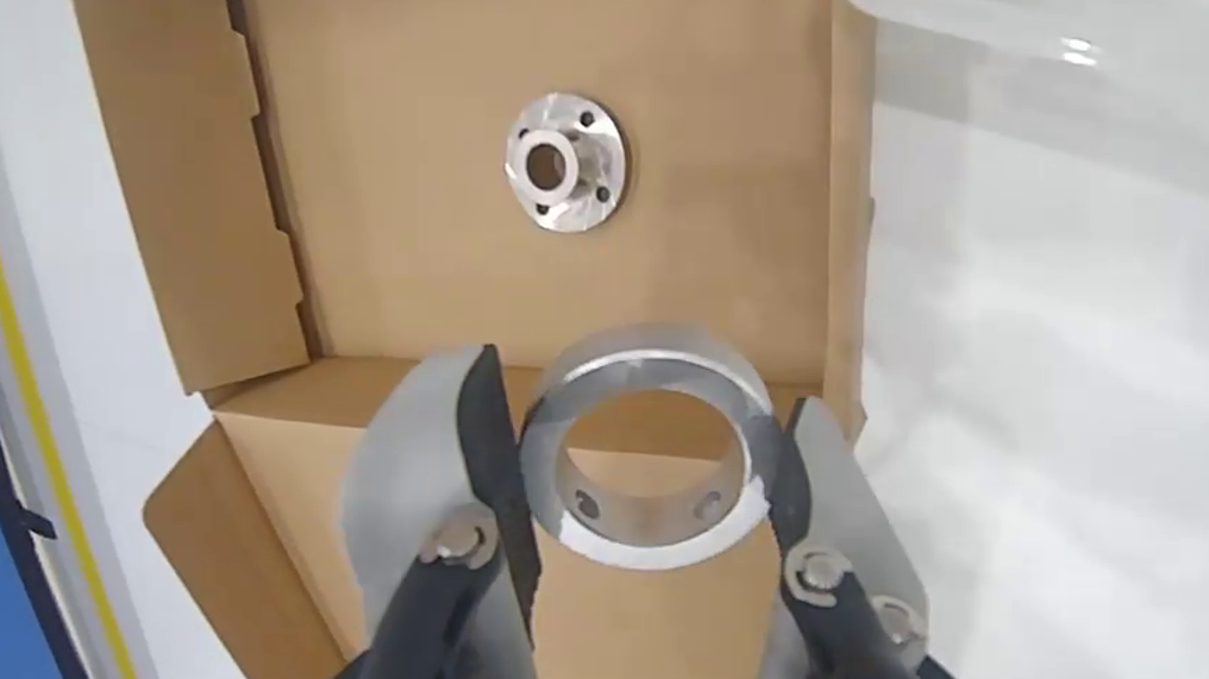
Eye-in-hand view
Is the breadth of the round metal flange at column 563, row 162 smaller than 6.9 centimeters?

yes

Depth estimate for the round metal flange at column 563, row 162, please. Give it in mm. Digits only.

285

